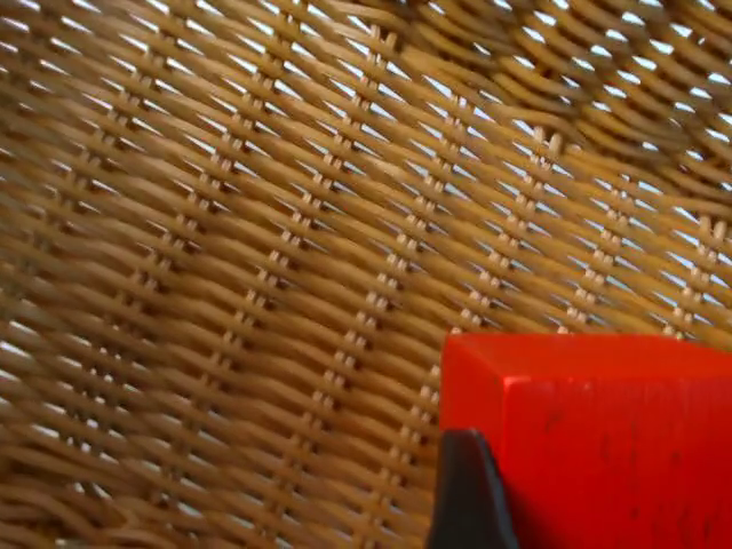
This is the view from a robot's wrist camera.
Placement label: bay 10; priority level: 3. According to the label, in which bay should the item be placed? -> Bay 10
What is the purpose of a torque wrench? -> A torque wrench is used to tighten a fastener to a specified torque.
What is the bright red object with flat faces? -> It is a red block.
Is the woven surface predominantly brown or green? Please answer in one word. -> Brown
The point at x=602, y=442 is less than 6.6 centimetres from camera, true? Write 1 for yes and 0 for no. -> 0
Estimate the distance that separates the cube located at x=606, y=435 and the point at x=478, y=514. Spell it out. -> Three centimetres.
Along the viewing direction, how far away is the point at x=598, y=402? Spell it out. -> Eleven centimetres.
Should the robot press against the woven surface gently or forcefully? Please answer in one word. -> Gently
